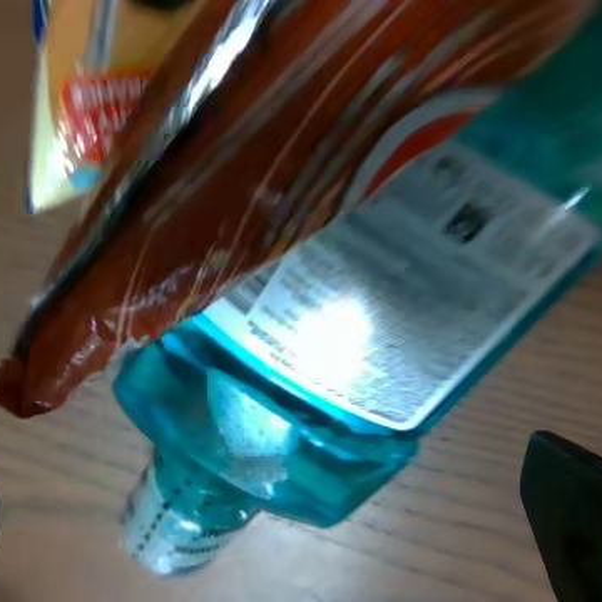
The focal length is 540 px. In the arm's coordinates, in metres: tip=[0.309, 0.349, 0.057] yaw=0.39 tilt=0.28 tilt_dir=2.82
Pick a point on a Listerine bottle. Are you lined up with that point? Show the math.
Listerine bottle: pixel (290, 392)
Where the gripper would land: (264, 429)
Error right in the picture ≈ 0.006 m
Error up in the picture ≈ 0.008 m
Picture right, in the arm's axes = (cos(yaw), sin(yaw)) = (cos(0.39), sin(0.39)) = (0.925, 0.380)
Picture up, in the arm's axes = (-sin(yaw), cos(yaw)) = (-0.380, 0.925)
Move = error right · picture right + error up · picture up = 0.006 · (0.925, 0.380) + 0.008 · (-0.380, 0.925) = (0.003, 0.010) m
New position = tip + move = (0.309, 0.349) + (0.003, 0.010) = (0.312, 0.359) m
Distance to move = √(0.003² + 0.010²) = 0.010 m
Lined up (within 0.02 m)? 0.010 < 0.02, so yes
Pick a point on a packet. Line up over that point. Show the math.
Packet: pixel (320, 101)
Where the gripper would land: (264, 429)
Error right in the picture ≈ 0.012 m
Error up in the picture ≈ 0.065 m
Picture right, in the arm's axes = (cos(yaw), sin(yaw)) = (cos(0.39), sin(0.39)) = (0.925, 0.380)
Picture up, in the arm's axes = (-sin(yaw), cos(yaw)) = (-0.380, 0.925)
Move = error right · picture right + error up · picture up = 0.012 · (0.925, 0.380) + 0.065 · (-0.380, 0.925) = (-0.014, 0.065) m
New position = tip + move = (0.309, 0.349) + (-0.014, 0.065) = (0.295, 0.414) m
Distance to move = √((-0.014)² + 0.065²) = 0.066 m
Lined up before the move (within 0.02 m)? 0.066 ≥ 0.02, so no
